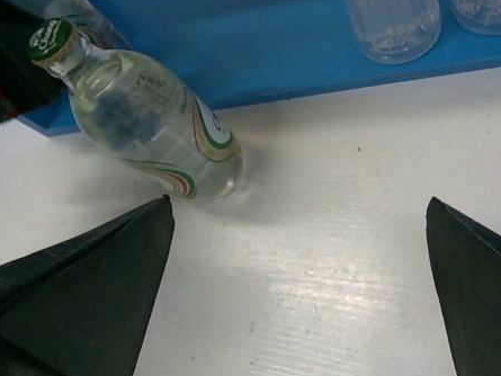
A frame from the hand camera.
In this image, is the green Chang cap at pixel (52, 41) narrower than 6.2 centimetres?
Yep
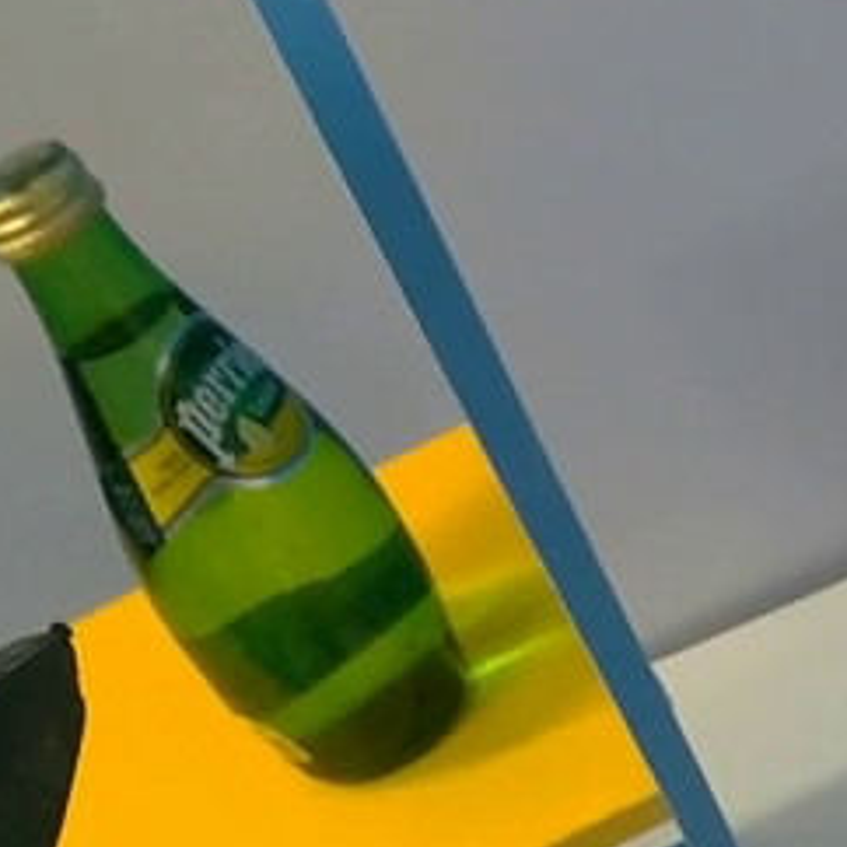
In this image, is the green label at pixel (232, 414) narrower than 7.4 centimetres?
Yep
